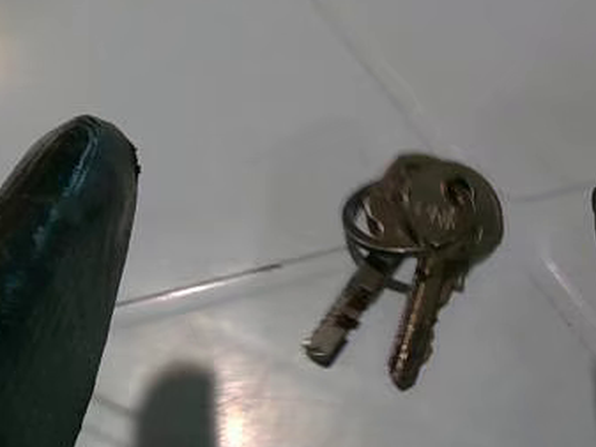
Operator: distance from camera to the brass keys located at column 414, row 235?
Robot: Its depth is about 14.6 cm.
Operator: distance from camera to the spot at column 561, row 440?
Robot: Its depth is about 12.3 cm.
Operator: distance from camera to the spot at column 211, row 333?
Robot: Its depth is about 13.6 cm.
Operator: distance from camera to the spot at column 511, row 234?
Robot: Its depth is about 14.6 cm.
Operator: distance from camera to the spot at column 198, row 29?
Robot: Its depth is about 18.4 cm.
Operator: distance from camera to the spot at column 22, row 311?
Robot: Its depth is about 6.6 cm.
